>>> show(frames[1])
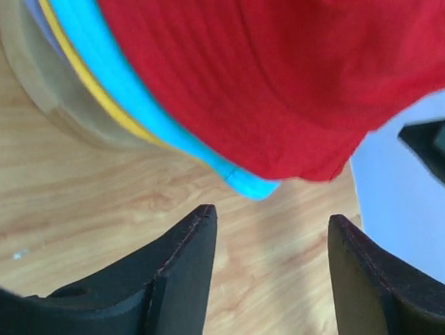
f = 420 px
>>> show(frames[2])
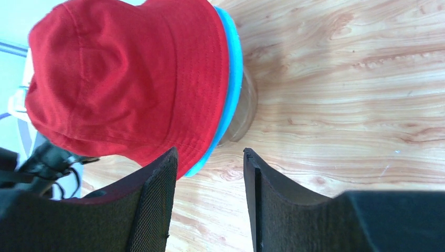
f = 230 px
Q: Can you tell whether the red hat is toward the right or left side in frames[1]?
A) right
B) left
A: A
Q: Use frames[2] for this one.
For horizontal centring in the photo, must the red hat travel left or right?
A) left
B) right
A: B
